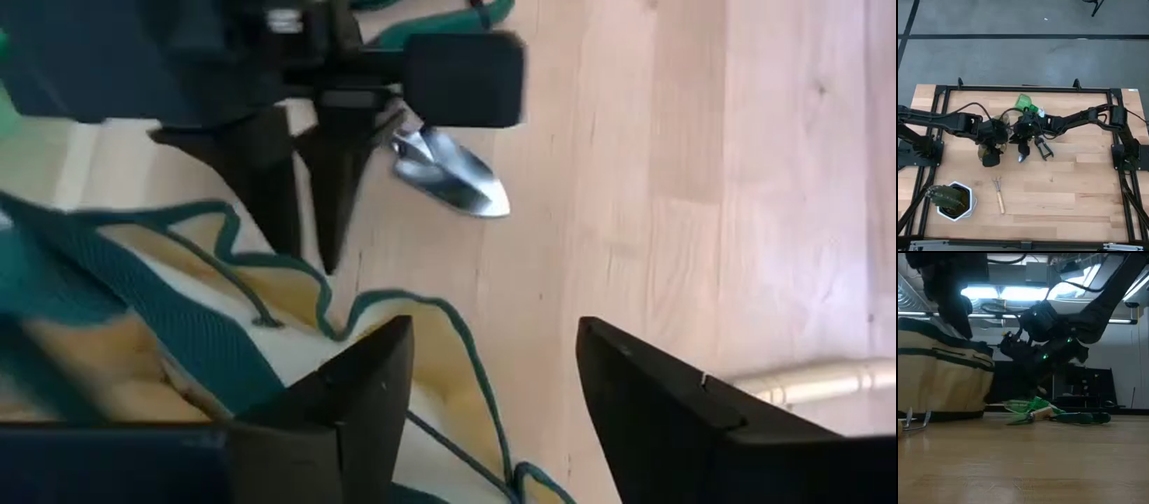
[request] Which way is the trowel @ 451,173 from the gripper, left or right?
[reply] left
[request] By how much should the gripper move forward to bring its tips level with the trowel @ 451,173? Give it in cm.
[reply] 16.5 centimetres
